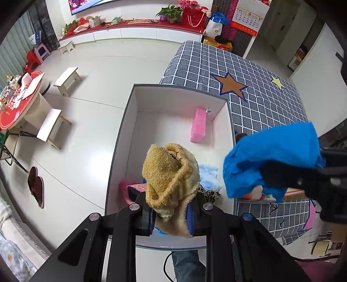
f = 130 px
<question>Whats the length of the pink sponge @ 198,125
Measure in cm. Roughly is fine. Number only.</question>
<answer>9</answer>
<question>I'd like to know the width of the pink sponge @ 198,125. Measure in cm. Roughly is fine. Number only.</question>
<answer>3</answer>
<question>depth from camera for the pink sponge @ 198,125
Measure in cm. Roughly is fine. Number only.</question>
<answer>29</answer>
